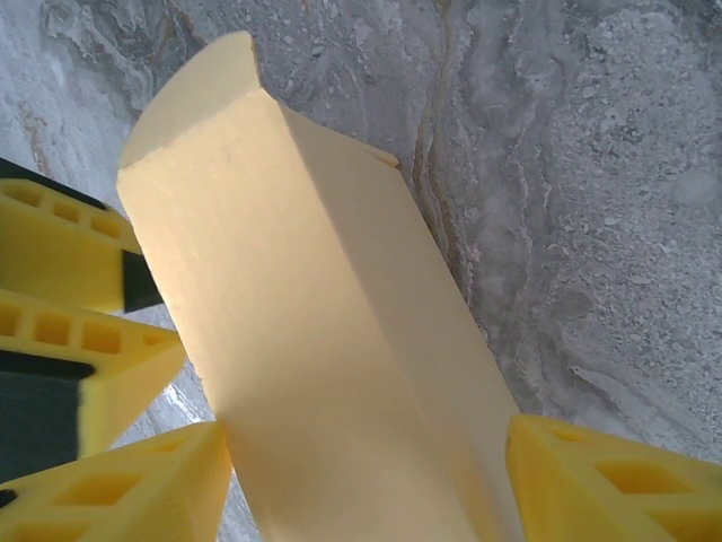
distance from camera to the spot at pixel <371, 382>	8.4 cm
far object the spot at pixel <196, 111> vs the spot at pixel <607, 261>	The spot at pixel <607, 261>
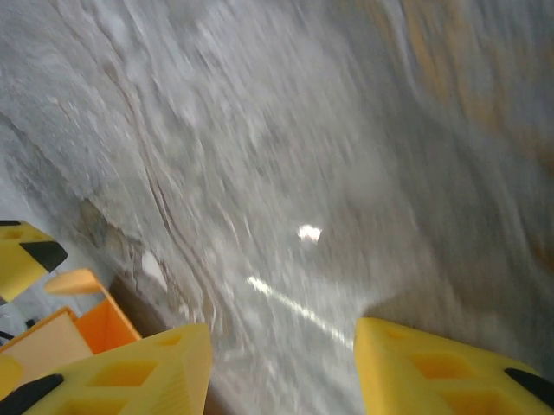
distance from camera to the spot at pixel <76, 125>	17.1 cm
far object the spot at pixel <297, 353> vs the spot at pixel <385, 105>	The spot at pixel <297, 353>
